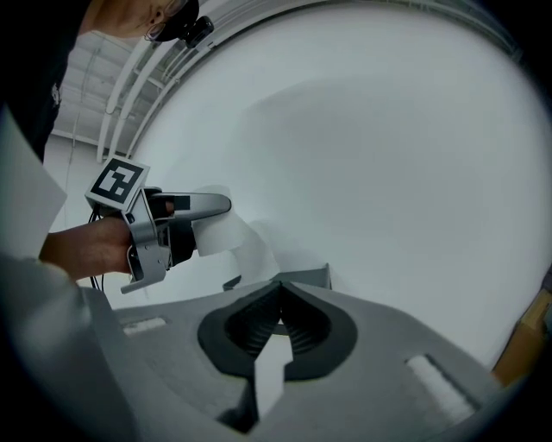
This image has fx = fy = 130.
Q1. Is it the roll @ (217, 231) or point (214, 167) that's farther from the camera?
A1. Point (214, 167) is the more distant one.

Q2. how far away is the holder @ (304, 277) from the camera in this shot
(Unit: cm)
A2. I'd estimate 19.3 centimeters.

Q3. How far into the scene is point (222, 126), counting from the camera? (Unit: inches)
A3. Point (222, 126) sits about 13.5 inches away.

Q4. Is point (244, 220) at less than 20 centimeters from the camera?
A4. no

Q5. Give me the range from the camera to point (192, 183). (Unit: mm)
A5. 379 millimeters.

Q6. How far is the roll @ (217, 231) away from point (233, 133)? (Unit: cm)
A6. ~29.5 centimeters

